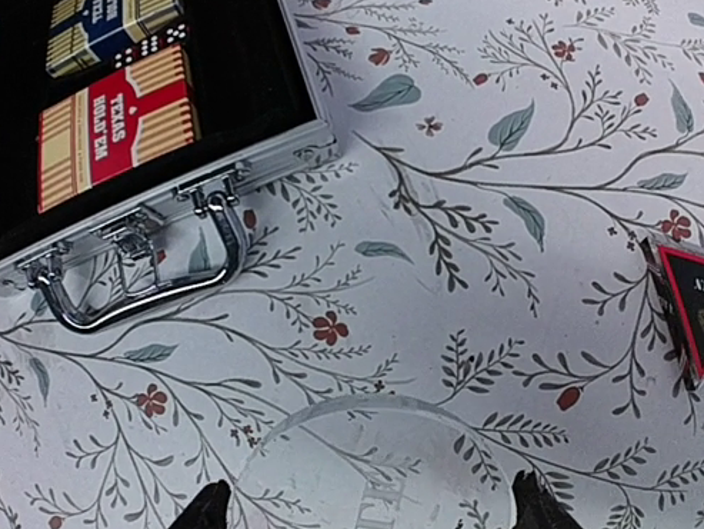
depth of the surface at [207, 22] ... 23cm
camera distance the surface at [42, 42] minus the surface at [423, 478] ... 7cm
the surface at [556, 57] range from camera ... 22cm
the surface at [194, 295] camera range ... 21cm
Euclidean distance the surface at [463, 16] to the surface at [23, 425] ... 32cm
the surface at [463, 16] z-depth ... 23cm
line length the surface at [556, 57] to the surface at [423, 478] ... 21cm
